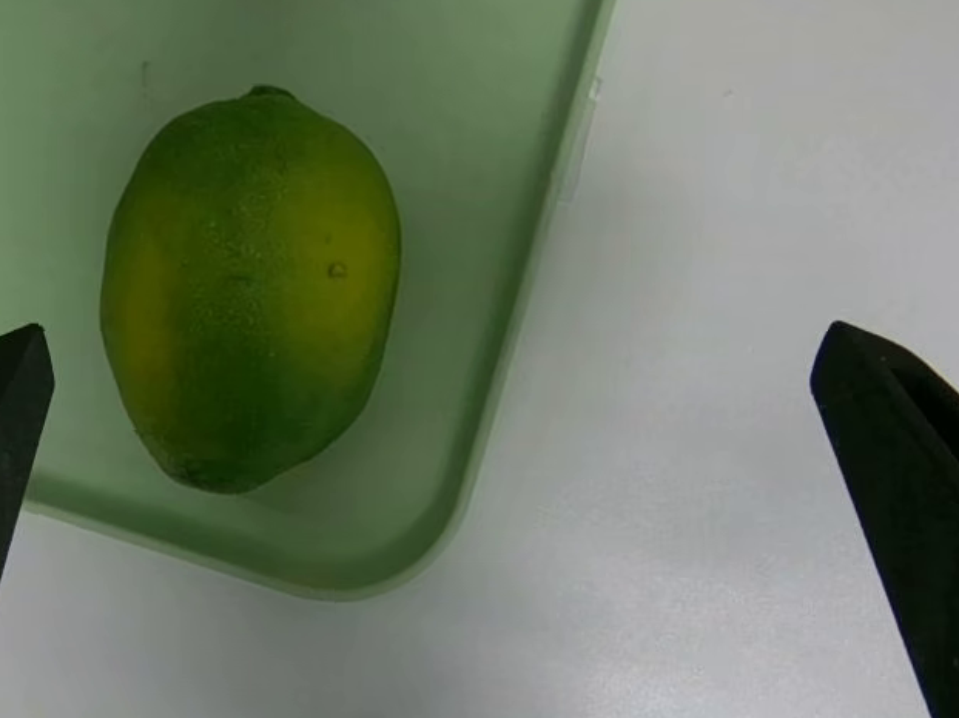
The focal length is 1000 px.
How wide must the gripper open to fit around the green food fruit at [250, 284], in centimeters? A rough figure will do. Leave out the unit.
6

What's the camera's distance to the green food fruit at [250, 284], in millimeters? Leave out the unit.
187

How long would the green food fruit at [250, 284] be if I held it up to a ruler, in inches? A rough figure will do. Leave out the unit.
3

